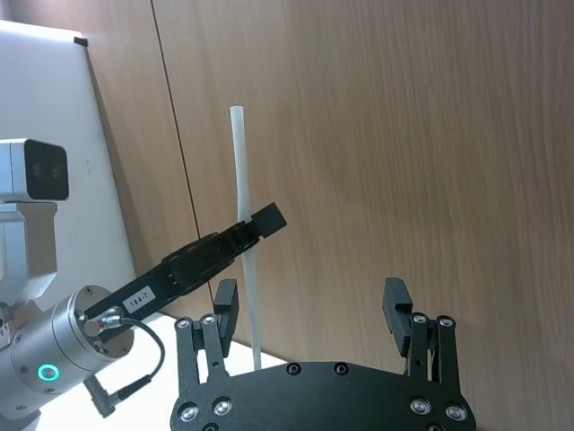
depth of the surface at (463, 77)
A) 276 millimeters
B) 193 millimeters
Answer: A
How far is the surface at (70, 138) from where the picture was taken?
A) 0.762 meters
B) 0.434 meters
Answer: A
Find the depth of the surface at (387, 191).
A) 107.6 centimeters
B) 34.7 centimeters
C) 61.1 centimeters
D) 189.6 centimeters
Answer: B
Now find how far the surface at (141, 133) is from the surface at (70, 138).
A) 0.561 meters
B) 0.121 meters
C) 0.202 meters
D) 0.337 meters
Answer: C
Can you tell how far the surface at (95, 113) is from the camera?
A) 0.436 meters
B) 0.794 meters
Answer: B
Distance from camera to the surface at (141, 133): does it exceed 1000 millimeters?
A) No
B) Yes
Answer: A
